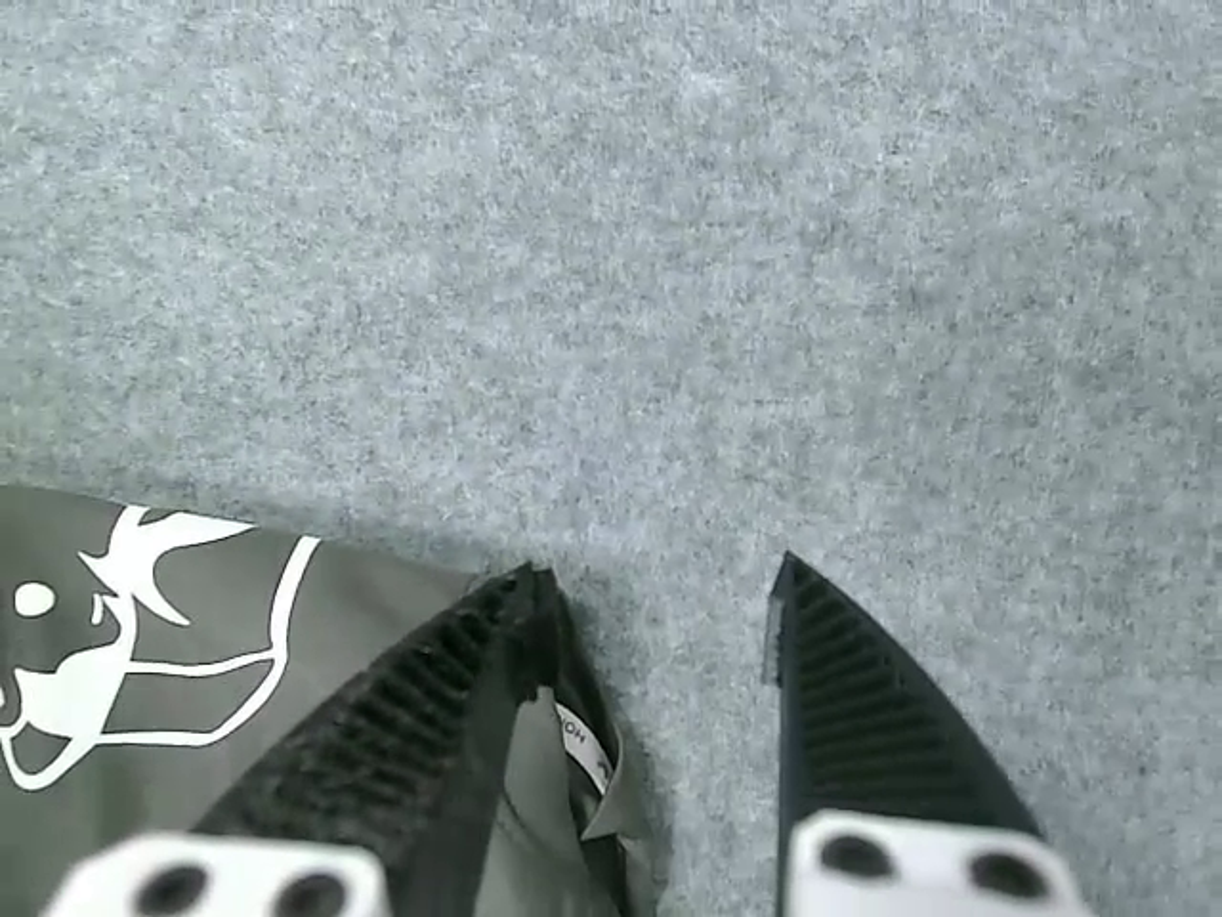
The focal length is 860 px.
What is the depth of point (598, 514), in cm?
25.1
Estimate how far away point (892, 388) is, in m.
0.243
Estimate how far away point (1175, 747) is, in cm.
23.7
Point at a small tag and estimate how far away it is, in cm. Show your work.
Pixel: (583, 746)
Edge pixels: (560, 718), (610, 780)
Size in the image = sqrt((610 - 560)^2 + (780 - 718)^2) = 80 px
True size ≈ 2.2 cm
Distance from the camera = focal length * true size / size in the image = 860 * 2.2 / 80 = 23.7 cm
